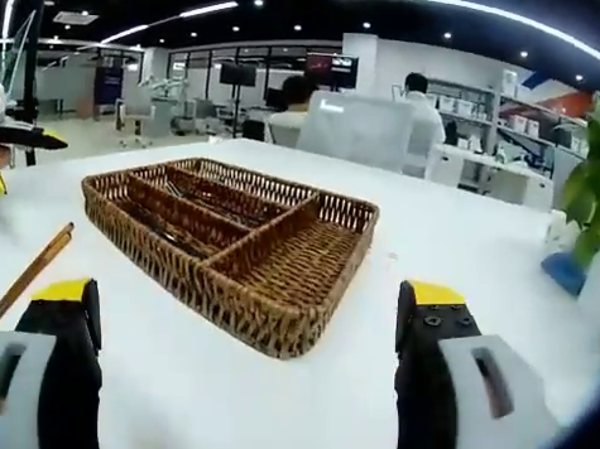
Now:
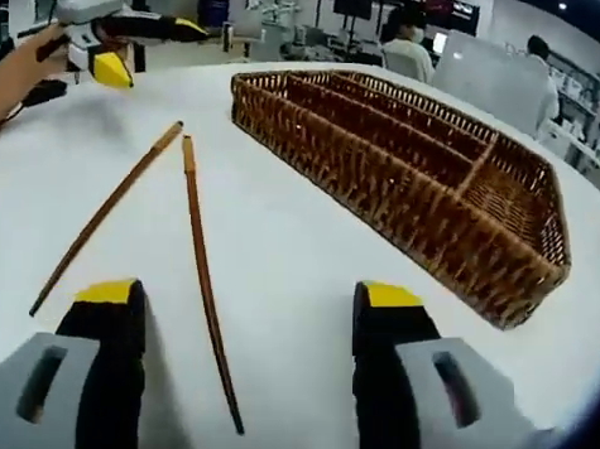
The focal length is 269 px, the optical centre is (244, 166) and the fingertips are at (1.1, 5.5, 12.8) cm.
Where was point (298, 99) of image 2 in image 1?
[135, 193]
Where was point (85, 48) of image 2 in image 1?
out of view
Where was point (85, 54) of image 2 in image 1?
out of view
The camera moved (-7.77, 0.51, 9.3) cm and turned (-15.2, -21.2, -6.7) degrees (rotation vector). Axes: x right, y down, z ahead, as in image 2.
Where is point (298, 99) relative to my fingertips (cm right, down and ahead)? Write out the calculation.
Same point in image 1: (135, 193)
Lens distortion: too large to triangulate
Depth ≈ 32.0 cm
Right of the camera ≈ 6.7 cm
Down from the camera ≈ -8.3 cm
Offset = (right, down, depth) - fingertips = (6.7, -8.3, 32.0) - (1.1, 5.5, 12.8) = (5.6, -13.8, 19.2) cm
Between the fingers? no
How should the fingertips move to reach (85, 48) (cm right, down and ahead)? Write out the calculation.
Same point in image 1: out of view, so can't triangulate
Depth ≈ 21.3 cm
Right of the camera ≈ -15.8 cm
Down from the camera ≈ -11.7 cm
Offset = (right, down, depth) - fingertips = (-15.8, -11.7, 21.3) - (1.1, 5.5, 12.8) = (-16.9, -17.2, 8.5) cm
Between the fingers? no
